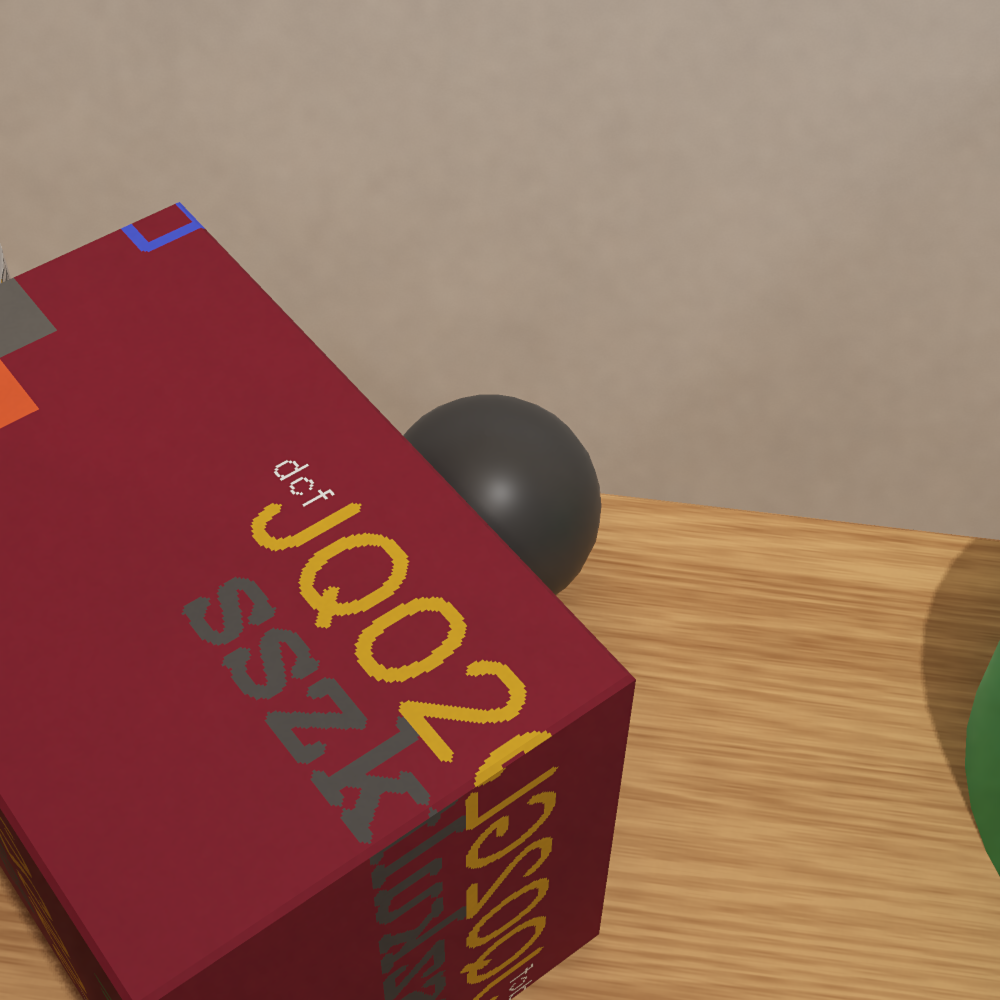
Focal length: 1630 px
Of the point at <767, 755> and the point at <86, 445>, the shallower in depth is the point at <86, 445>.
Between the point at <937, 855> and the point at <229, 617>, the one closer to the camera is the point at <229, 617>.
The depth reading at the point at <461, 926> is 9 in.
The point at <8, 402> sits 9 in from the camera.
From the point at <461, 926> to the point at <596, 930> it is 2 in.
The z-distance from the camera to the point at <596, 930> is 10 in.
